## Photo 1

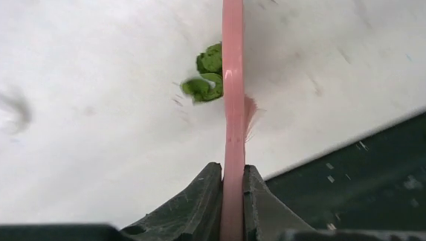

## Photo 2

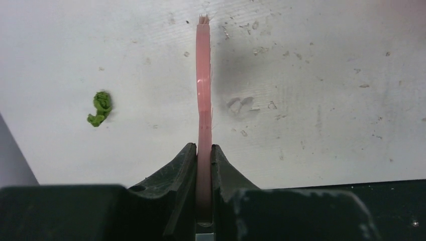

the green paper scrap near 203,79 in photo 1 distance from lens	29cm
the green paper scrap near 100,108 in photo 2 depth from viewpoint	34cm
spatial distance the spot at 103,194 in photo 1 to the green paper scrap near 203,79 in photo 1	17cm
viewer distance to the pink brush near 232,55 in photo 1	13cm
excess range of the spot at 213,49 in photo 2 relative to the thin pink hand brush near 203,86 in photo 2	15cm
